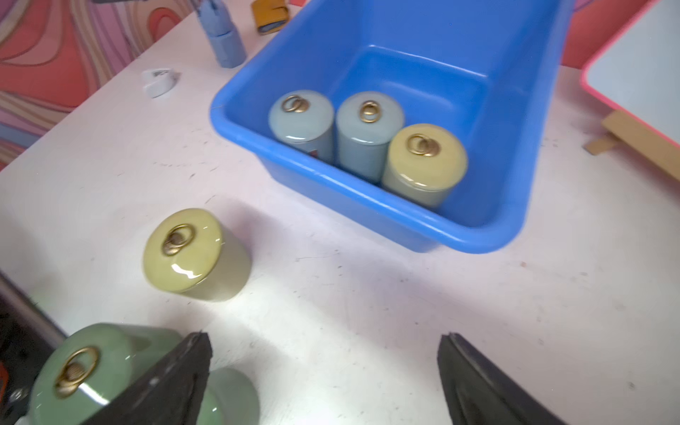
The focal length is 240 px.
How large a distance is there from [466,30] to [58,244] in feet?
2.266

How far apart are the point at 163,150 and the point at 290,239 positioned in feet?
0.907

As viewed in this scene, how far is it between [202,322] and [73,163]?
368 mm

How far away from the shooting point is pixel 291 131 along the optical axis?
0.281 meters

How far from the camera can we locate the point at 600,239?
29.5 cm

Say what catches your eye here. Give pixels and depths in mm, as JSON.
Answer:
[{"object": "yellow-green canister", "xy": [185, 250], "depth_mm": 218}, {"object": "blue bottle", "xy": [222, 36], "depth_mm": 450}]

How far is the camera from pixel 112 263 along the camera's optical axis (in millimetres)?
322

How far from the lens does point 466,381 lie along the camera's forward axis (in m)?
0.080

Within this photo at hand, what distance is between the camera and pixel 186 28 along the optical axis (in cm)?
56.6

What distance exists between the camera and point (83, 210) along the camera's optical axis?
362 mm

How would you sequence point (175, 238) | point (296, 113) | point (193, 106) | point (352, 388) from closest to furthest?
point (175, 238) < point (352, 388) < point (296, 113) < point (193, 106)

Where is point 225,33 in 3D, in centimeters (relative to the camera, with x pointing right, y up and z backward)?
(-19.4, 31.4, -44.8)

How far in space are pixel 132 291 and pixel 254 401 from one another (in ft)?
0.670

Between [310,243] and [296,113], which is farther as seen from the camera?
[310,243]

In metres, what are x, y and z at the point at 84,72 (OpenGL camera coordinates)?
(-0.521, 0.277, -0.507)

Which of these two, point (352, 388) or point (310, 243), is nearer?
point (352, 388)

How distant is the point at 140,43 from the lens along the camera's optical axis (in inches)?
22.46

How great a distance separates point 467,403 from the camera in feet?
0.267
